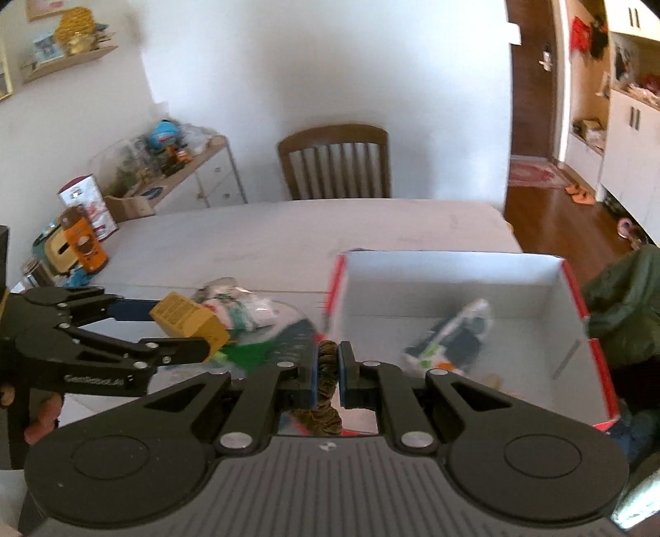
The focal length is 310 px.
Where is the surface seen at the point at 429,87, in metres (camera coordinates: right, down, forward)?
(0.397, -0.737, 1.002)

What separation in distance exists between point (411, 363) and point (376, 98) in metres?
1.105

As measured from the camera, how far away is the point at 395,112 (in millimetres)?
1101

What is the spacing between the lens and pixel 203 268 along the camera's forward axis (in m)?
0.584

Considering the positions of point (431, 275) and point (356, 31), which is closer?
point (431, 275)

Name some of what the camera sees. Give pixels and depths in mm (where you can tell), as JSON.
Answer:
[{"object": "pouch", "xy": [450, 337], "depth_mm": 306}, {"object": "hair tie", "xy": [327, 364]}]

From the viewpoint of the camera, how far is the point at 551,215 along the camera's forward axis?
5.695 feet

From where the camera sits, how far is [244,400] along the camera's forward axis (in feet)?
0.233

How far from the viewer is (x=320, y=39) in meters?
0.943

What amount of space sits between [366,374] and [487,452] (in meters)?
0.051

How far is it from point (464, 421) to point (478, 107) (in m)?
1.324

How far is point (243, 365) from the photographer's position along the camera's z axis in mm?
391

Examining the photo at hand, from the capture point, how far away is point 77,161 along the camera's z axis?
2.739 feet

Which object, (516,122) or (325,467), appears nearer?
(325,467)

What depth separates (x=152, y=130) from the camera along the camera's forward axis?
1207 millimetres

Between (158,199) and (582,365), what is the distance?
3.747ft

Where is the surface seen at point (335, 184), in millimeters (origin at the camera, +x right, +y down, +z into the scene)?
(34, -391, 1284)

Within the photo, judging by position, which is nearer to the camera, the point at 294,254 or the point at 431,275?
the point at 431,275
